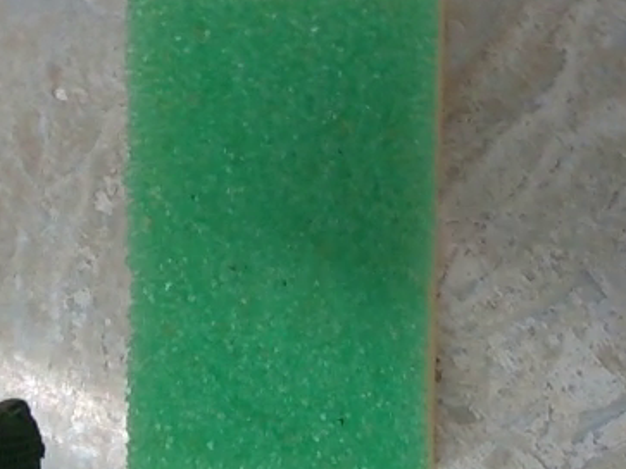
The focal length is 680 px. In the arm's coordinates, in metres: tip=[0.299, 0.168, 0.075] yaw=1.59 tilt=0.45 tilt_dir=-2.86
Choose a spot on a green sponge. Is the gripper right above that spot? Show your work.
Green sponge: at (281, 242)
Spot straight below the gripper: (390, 347)
Error right in the picture ≈ -0.023 m
Error up in the picture ≈ 0.022 m
Picture right, in the arm's axes = (cos(yaw), sin(yaw)) = (cos(1.59), sin(1.59)) = (-0.019, 1.000)
Picture up, in the arm's axes = (-sin(yaw), cos(yaw)) = (-1.000, -0.019)
Move = error right * picture right + error up * picture up = -0.023 * (-0.019, 1.000) + 0.022 * (-1.000, -0.019) = (-0.022, -0.023) m
Target = tip + move = (0.299, 0.168) + (-0.022, -0.023) = (0.277, 0.145) m
Distance to move = sqrt((-0.022)^2 + (-0.023)^2) = 0.032 m
Lined up (within 0.02 m)? 0.032 >= 0.02, so no
